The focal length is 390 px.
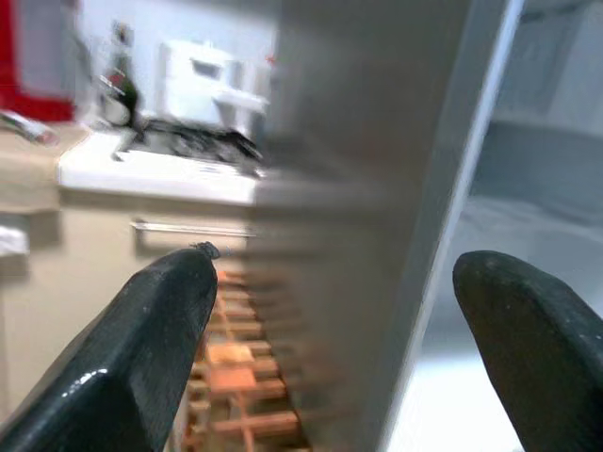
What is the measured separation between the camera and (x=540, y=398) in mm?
69

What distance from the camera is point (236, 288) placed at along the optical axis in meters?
0.637

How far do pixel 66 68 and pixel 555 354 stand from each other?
3.422 feet

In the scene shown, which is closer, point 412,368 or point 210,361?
point 412,368

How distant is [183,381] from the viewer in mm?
80

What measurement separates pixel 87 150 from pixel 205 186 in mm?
226

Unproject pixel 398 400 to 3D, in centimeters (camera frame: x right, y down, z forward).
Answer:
(7.0, 13.1, 28.4)

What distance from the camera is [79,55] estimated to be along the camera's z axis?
0.901 metres

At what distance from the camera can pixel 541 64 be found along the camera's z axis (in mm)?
369

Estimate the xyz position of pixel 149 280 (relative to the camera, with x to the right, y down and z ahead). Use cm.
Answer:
(-3.0, 1.1, 7.5)

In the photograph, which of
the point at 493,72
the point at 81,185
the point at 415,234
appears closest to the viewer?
the point at 493,72

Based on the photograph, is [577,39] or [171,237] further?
[171,237]

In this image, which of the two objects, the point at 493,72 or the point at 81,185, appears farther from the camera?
the point at 81,185

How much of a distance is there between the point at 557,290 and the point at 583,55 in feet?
1.247

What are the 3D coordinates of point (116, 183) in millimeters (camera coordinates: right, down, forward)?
(-280, -63, 564)

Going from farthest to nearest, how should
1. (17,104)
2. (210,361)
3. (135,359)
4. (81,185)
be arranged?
(17,104) → (81,185) → (210,361) → (135,359)

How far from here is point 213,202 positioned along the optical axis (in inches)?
24.67

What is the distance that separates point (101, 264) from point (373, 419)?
50.2 cm

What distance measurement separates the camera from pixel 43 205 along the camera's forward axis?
1.726ft

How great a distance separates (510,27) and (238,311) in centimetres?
48.6

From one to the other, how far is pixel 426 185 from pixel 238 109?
2.263 feet

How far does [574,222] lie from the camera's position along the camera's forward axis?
48.2cm

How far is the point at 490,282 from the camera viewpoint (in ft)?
0.282
